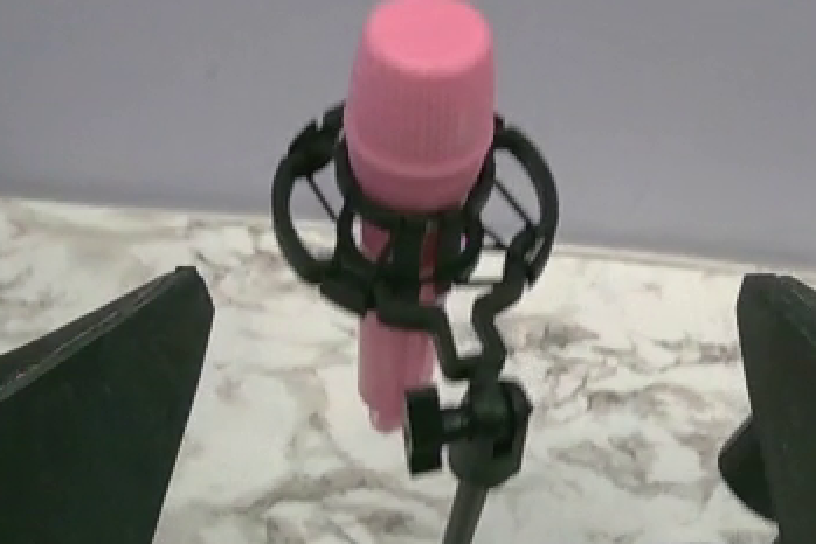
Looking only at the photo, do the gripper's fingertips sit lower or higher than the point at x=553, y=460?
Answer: Higher.
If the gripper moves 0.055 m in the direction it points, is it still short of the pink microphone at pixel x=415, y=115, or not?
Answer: Yes.
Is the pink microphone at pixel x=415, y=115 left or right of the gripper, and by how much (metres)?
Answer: Left 0.022 m.
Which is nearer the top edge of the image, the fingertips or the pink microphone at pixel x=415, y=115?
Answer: The pink microphone at pixel x=415, y=115.
